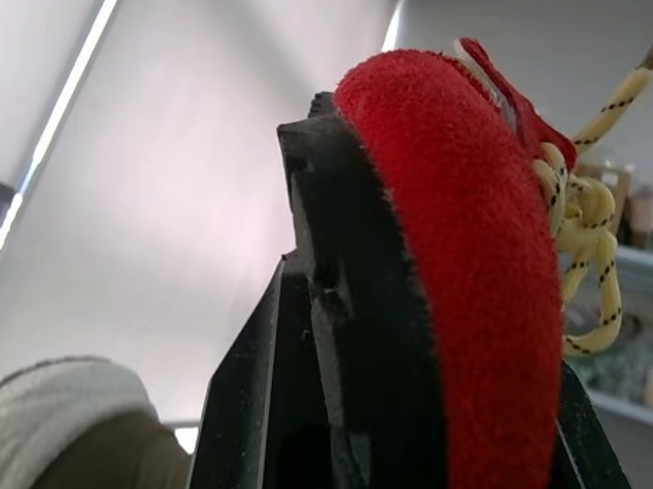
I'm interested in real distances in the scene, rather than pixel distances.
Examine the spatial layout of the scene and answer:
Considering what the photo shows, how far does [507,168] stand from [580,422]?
0.032 m

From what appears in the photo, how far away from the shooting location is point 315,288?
62 millimetres

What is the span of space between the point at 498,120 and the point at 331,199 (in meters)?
0.023

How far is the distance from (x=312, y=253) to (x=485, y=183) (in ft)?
0.065

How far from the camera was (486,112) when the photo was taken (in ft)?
0.217

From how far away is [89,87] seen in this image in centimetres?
112.9

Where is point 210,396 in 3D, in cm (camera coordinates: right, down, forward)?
(-1.3, 1.7, 6.5)

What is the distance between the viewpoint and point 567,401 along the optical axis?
0.235ft

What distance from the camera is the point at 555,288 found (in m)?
0.062

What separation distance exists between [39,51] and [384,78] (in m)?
1.135

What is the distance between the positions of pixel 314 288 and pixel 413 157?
0.70 inches

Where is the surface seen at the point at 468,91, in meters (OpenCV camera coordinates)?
(0.017, -0.018, 0.067)

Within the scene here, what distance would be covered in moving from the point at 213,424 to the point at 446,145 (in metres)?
0.040

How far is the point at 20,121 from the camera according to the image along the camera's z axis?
40.11 inches

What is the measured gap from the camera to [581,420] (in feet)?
0.227

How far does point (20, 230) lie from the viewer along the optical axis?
3.535 feet

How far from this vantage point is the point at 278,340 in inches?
2.70

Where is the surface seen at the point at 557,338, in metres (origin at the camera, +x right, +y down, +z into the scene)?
(0.024, 0.010, 0.061)
